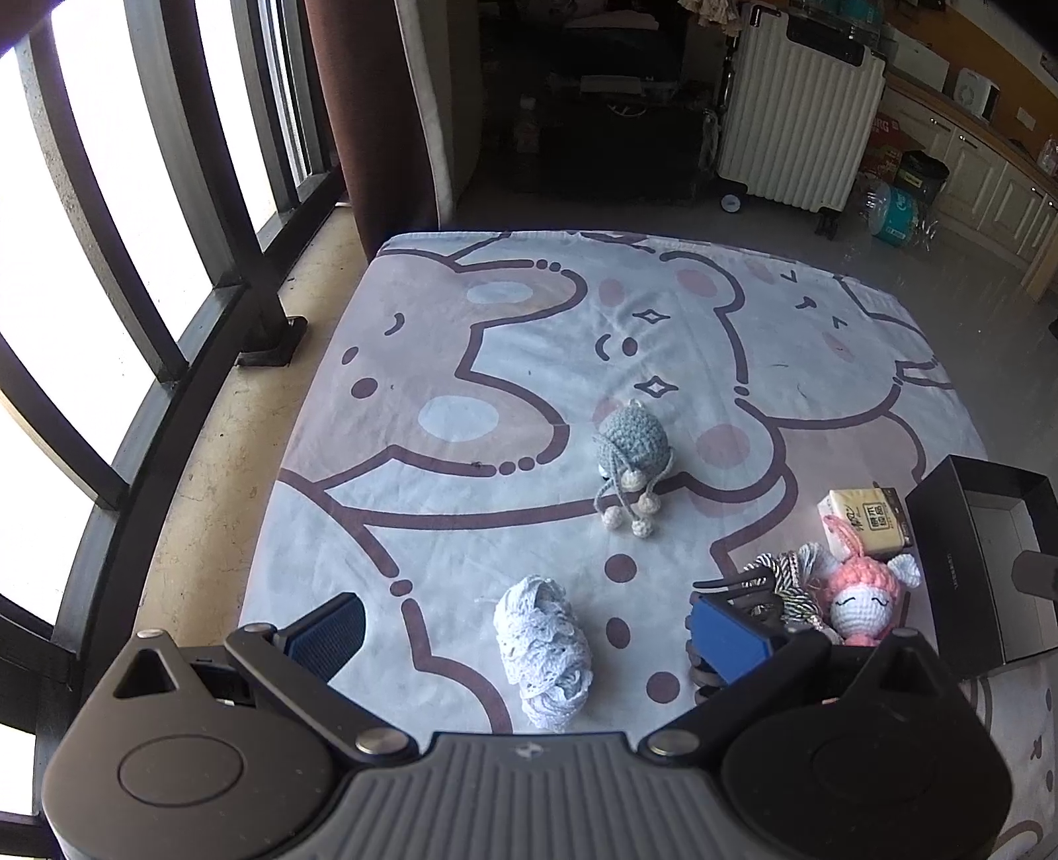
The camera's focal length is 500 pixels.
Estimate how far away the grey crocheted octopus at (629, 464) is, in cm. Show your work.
Actual size ≈ 8.5 cm
Endpoints: (613, 529), (644, 408)
Size in pixels = √((644 − 613)² + (529 − 408)²) = 125 px
Depth = focal length × actual size ÷ size in pixels = 500 × 8.5 ÷ 125 = 34.0 cm
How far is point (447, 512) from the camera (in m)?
0.346
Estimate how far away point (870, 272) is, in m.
0.898
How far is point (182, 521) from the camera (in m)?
0.398
